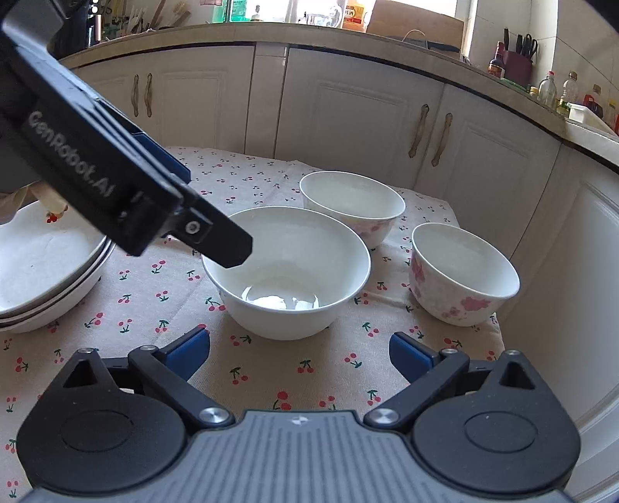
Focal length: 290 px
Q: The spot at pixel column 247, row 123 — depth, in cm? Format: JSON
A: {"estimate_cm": 68.8}
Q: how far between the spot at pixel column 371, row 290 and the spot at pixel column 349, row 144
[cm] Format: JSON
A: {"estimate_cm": 53.4}
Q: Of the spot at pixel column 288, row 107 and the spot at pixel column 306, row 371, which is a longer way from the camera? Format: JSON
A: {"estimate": "spot at pixel column 288, row 107"}
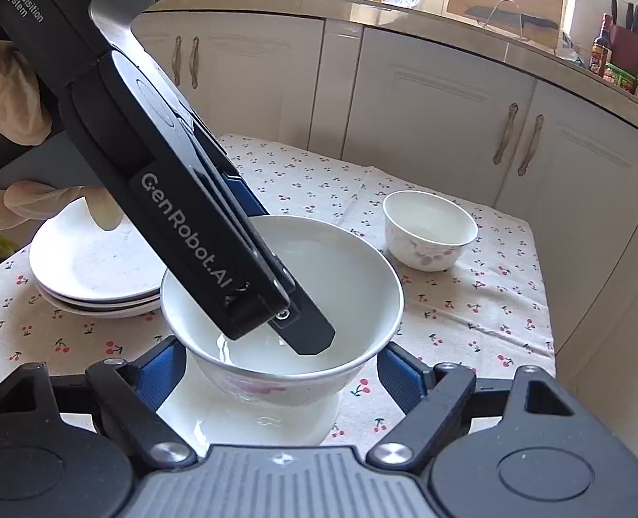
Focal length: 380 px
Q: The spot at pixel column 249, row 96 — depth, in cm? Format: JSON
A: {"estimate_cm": 86.3}
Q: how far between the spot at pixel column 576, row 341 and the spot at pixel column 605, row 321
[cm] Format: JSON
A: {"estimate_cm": 13.3}
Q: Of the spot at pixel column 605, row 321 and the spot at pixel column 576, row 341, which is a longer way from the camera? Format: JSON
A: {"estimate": "spot at pixel column 576, row 341"}
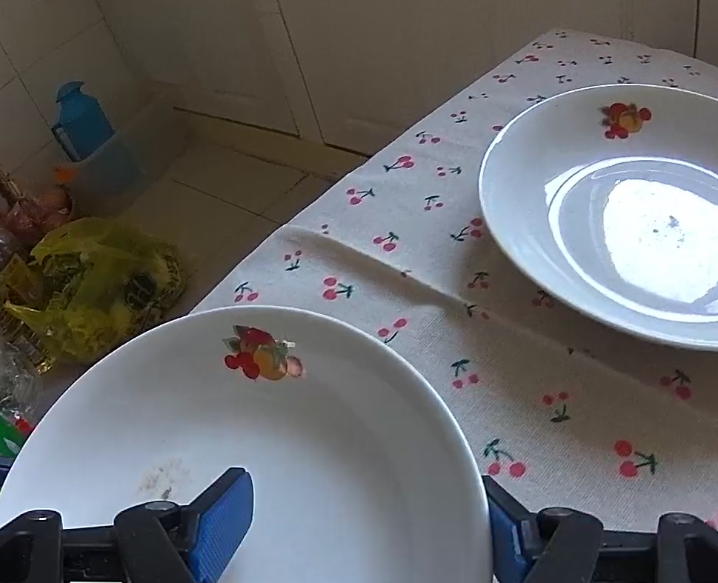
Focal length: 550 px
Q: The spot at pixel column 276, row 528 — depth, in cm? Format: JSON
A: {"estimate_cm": 14.6}
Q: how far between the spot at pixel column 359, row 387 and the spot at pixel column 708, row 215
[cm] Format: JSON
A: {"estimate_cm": 20.2}
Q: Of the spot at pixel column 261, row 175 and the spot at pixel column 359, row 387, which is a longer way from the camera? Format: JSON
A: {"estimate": "spot at pixel column 261, row 175"}
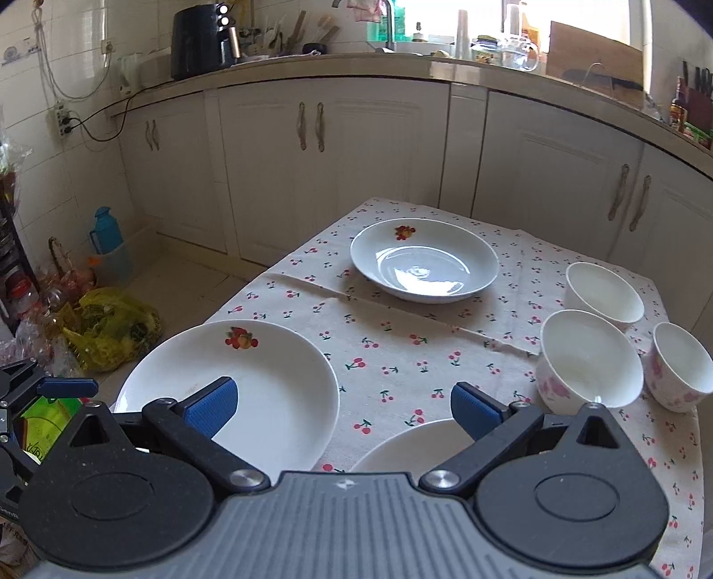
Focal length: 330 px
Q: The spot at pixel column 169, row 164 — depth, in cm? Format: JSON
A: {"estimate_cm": 118.3}
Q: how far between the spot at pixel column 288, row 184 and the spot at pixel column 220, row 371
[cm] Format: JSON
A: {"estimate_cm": 82.0}
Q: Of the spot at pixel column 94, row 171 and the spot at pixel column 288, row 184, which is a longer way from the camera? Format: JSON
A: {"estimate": "spot at pixel column 94, row 171"}
